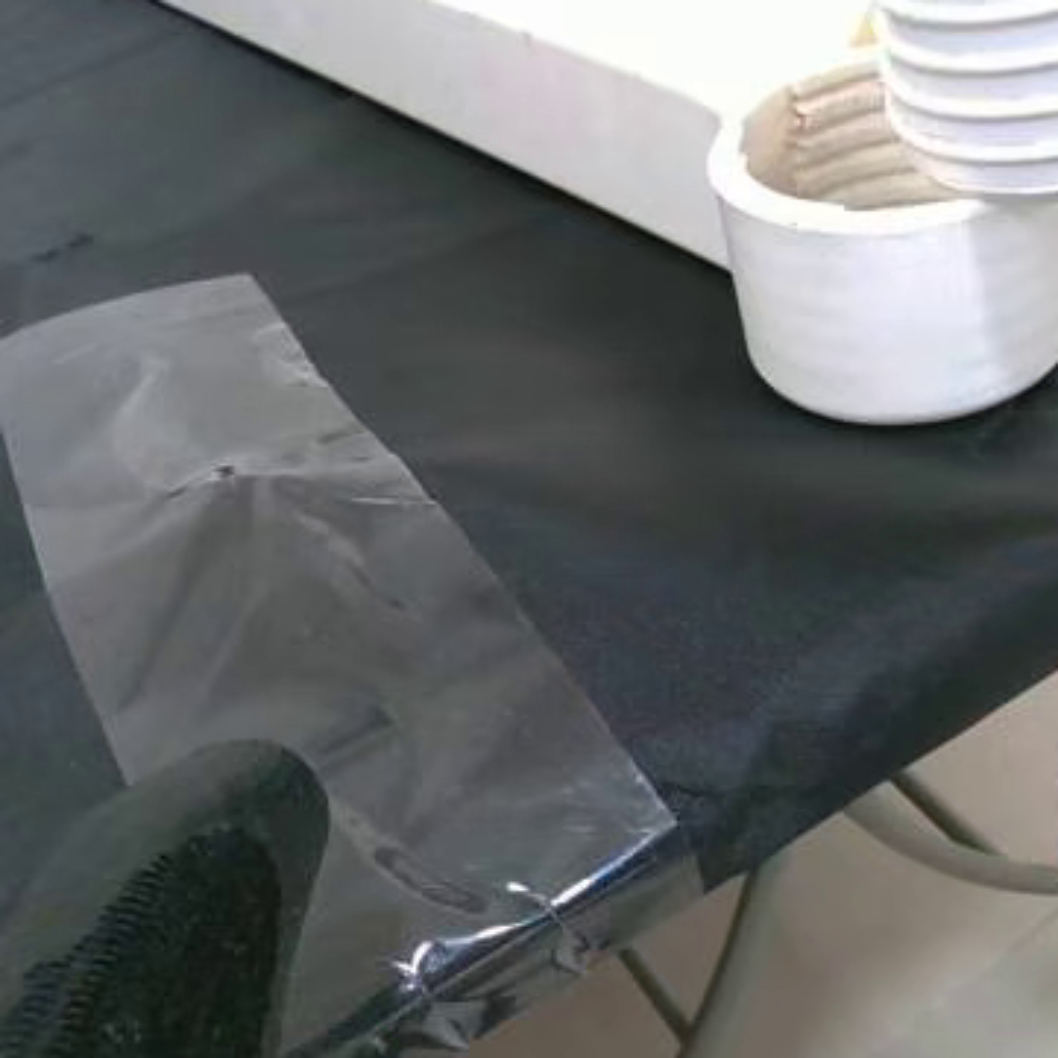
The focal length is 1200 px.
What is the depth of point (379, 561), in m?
0.183
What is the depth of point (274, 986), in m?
0.089
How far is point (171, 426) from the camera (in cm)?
22.0
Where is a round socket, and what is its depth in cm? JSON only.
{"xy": [904, 276], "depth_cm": 17.0}
